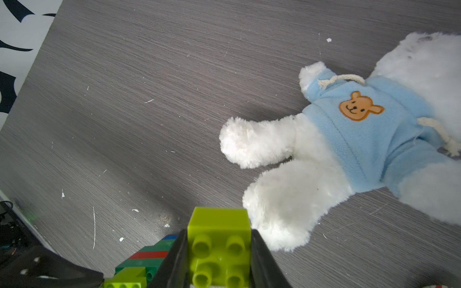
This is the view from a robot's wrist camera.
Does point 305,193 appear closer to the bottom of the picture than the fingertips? No.
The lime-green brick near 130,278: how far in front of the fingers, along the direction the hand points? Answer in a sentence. That'd be 4 cm.
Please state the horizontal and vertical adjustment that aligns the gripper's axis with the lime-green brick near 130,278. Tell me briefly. 10 cm to the left and 12 cm down, roughly.
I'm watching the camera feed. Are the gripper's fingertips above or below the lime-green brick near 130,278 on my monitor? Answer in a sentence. In the image, the gripper's fingertips are above the lime-green brick near 130,278.
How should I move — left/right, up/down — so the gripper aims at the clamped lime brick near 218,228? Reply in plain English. 0 cm to the left and 2 cm up in the gripper frame.
